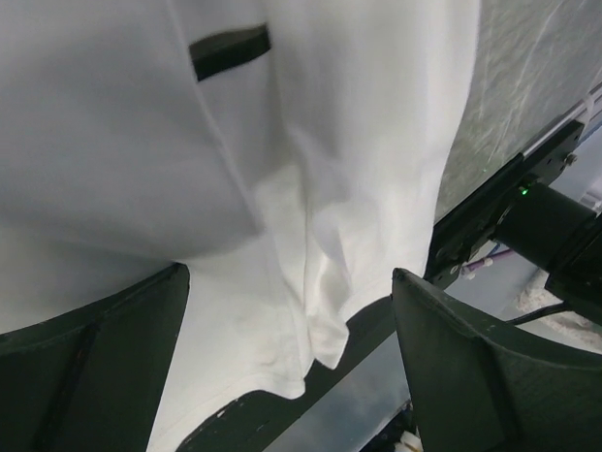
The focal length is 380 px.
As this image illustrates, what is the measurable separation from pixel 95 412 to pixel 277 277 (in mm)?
114

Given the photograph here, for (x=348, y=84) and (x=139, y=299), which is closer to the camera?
(x=139, y=299)

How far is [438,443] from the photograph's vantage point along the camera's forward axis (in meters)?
0.096

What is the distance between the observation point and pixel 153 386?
0.385 feet

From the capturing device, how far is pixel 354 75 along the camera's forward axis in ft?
0.486

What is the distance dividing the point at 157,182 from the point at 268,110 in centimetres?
4.6

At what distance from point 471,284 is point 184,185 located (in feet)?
1.445

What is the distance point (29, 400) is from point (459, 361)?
3.31 inches

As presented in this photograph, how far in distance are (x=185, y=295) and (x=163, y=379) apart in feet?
0.109

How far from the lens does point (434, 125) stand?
0.201m

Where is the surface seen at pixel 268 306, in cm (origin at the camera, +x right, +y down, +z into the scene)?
(-1.7, 4.3, 19.9)

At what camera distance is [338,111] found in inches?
6.04

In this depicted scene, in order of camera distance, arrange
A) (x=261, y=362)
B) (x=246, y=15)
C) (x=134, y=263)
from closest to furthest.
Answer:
(x=246, y=15)
(x=134, y=263)
(x=261, y=362)

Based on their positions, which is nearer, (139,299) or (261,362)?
(139,299)

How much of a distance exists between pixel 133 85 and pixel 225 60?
28 millimetres

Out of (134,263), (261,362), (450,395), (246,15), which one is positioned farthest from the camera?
(261,362)

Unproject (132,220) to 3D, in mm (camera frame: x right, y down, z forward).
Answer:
(-57, -2, 128)

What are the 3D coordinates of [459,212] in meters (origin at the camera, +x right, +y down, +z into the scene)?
(0.128, -0.011, 0.305)

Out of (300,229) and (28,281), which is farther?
(300,229)

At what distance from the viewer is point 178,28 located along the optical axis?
103mm

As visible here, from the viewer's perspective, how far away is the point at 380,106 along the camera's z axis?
0.552ft

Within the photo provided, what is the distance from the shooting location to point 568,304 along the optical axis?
0.291m

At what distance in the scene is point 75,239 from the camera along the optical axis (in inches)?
4.69
